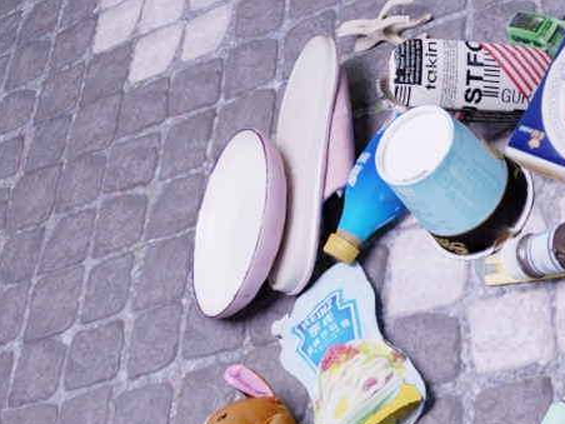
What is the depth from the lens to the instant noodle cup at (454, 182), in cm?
101.3
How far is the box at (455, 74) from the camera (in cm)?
104.8
